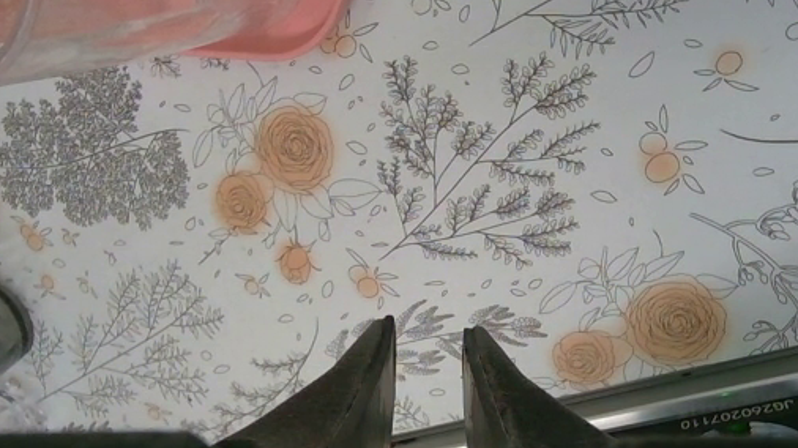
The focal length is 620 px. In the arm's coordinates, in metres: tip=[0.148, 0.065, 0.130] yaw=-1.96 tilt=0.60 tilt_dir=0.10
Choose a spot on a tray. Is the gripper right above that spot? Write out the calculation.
Tray: pixel (298, 24)
Going straight down, the gripper lands at: (523, 209)
Offset right in the image ≈ -0.096 m
Offset up in the image ≈ 0.072 m
Image right, in the arm's axes = (cos(yaw), sin(yaw)) = (cos(-1.96), sin(-1.96)) = (-0.379, -0.925)
Image up, in the arm's axes = (-sin(yaw), cos(yaw)) = (0.925, -0.379)
Move = offset right × image right + offset up × image up = -0.096 × (-0.379, -0.925) + 0.072 × (0.925, -0.379) = (0.103, 0.062) m
Target = tip + move = (0.148, 0.065) + (0.103, 0.062) = (0.251, 0.127) m
Length of the move = √(0.103² + 0.062²) = 0.120 m
Lined up (within 0.02 m)? 0.120 ≥ 0.02, so no
